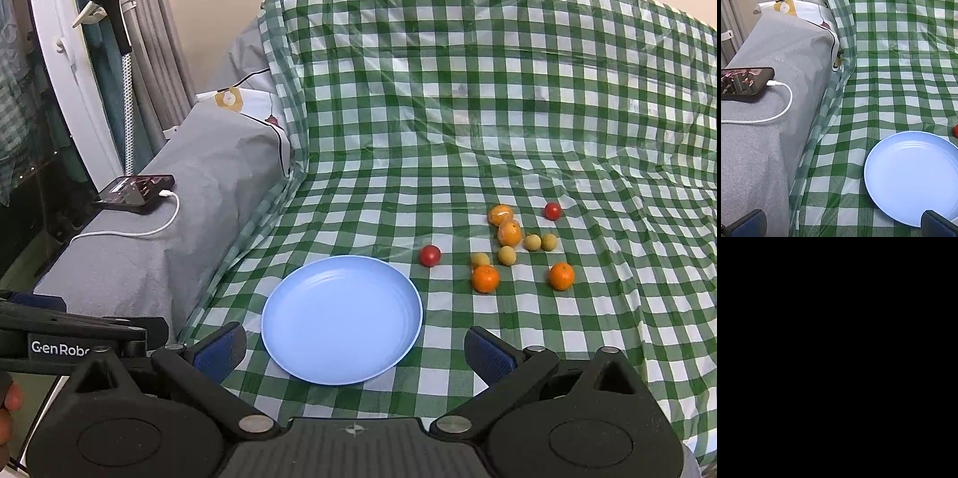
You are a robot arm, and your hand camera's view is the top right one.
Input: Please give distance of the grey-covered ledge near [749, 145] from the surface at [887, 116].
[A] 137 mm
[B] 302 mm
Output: B
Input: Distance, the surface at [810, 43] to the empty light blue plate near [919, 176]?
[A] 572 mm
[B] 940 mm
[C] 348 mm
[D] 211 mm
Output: C
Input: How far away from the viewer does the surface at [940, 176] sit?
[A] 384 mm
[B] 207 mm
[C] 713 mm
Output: A
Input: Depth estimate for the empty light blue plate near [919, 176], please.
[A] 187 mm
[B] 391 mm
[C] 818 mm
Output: B
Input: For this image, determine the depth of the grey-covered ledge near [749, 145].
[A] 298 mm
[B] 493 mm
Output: A
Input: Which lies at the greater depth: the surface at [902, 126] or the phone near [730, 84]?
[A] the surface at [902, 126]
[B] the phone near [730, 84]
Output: A
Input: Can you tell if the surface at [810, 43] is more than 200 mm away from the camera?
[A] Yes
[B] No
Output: A
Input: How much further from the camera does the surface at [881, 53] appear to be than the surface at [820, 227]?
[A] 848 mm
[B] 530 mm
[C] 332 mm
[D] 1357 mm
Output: C
